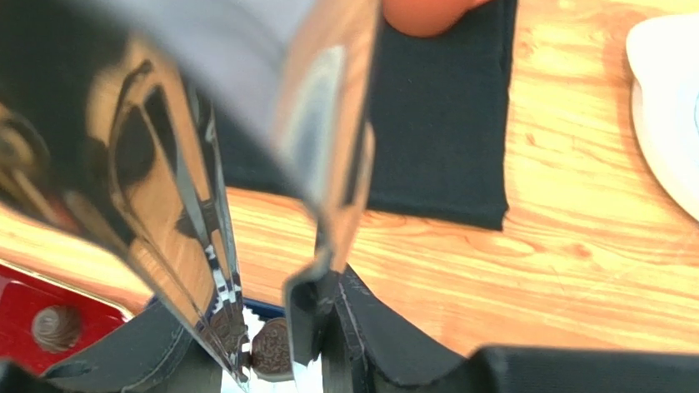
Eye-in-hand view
> Depth comparison between the spot at pixel (401,64) and the spot at pixel (240,246): which is farther?
spot at pixel (401,64)
> Would you say the spot at pixel (537,31) is behind the spot at pixel (386,207), depth-wise, from the camera's view? True or false?
true
> Estimate the camera's range to the spot at pixel (372,246). Measure in cm.
35.8
> From the camera, how far is the spot at pixel (237,177)? Measure in cm.
35.7
> How much distance separates the camera from the spot at pixel (455,285)? Measure in cm.
35.5
> How far is the spot at pixel (386,207) located from the spot at pixel (455,285)? Measure in cm.
6.6
